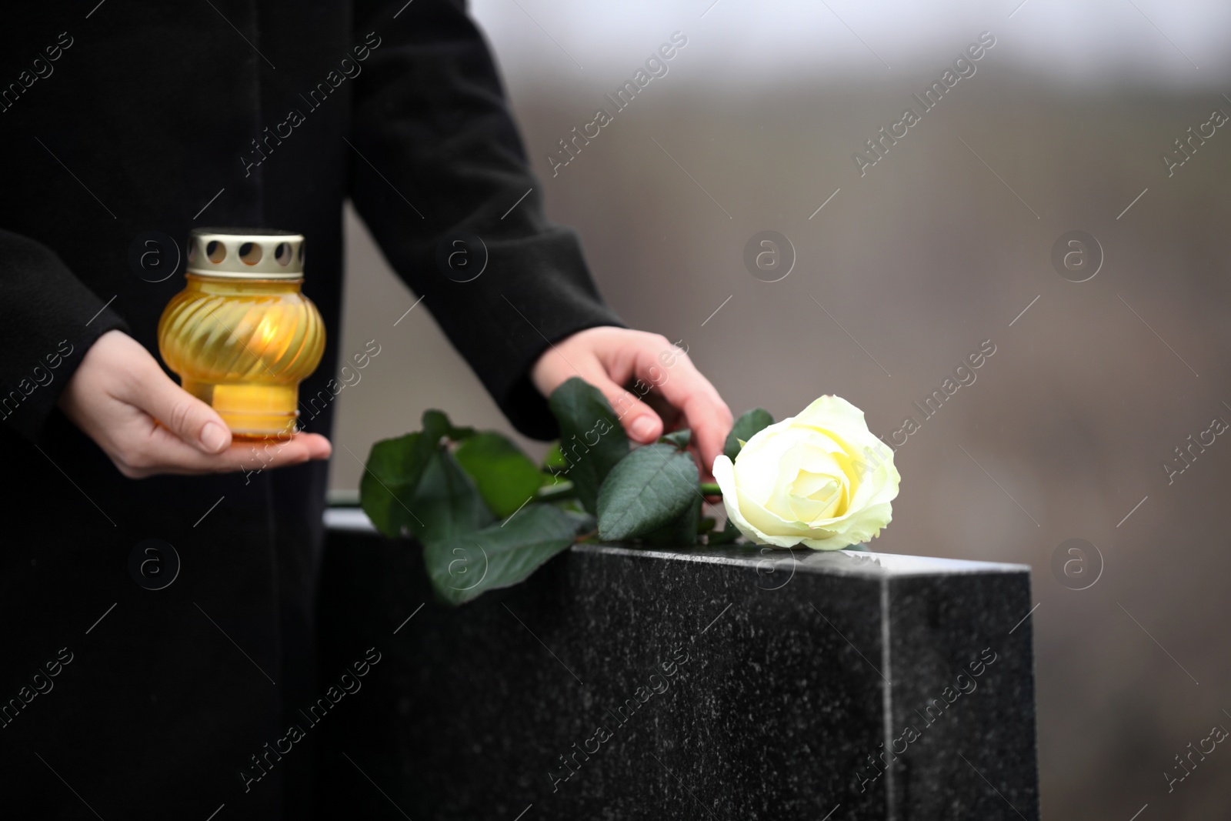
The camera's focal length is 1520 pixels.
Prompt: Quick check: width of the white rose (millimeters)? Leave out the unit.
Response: 90

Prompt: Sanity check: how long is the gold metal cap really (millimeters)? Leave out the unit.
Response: 63

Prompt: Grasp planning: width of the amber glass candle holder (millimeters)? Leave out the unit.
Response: 91

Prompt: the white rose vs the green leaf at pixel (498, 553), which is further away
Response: green leaf

